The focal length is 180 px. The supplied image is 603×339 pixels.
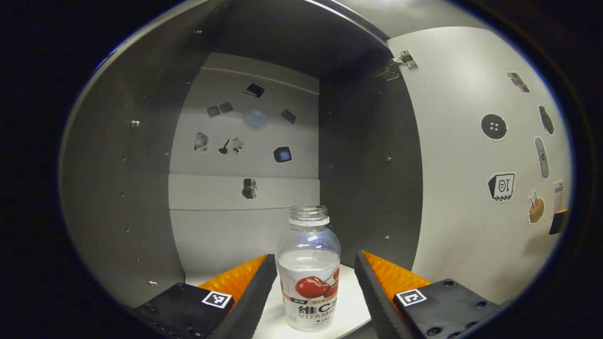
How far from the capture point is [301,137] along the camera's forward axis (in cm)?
40.4

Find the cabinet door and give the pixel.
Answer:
(470,159)

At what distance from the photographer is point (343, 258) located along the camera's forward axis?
31.9 centimetres

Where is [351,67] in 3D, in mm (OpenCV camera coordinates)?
(124, -303, 358)

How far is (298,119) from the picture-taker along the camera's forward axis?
408 mm

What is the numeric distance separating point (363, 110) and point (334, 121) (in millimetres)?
89

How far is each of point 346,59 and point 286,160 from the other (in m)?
0.346

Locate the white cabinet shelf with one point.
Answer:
(341, 325)

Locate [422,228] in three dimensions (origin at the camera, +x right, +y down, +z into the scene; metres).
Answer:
(0.175, 0.096, 0.191)

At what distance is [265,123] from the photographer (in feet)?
1.191

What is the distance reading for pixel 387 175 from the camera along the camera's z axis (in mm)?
264

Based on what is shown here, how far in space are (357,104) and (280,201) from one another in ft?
0.953

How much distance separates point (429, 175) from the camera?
0.646ft

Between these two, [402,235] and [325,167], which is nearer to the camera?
[402,235]

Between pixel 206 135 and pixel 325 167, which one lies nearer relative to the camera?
pixel 206 135

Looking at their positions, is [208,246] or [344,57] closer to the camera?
[208,246]

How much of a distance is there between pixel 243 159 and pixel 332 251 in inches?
10.17

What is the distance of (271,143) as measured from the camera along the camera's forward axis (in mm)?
364

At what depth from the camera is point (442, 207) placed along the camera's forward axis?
0.171m
